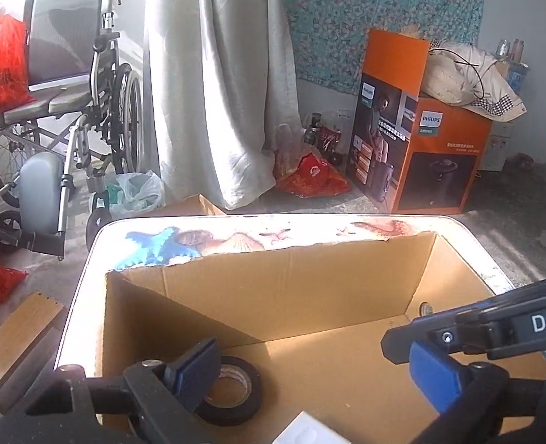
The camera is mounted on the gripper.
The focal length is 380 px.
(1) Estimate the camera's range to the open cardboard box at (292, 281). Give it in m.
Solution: 0.336
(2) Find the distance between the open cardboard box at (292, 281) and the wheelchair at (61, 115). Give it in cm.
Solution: 107.3
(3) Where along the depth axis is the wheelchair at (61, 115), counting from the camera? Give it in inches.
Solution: 40.8
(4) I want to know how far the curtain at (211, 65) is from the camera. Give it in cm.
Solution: 110.1
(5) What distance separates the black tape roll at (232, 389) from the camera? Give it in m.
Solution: 0.309
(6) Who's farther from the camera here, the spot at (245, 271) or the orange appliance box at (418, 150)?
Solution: orange appliance box at (418, 150)
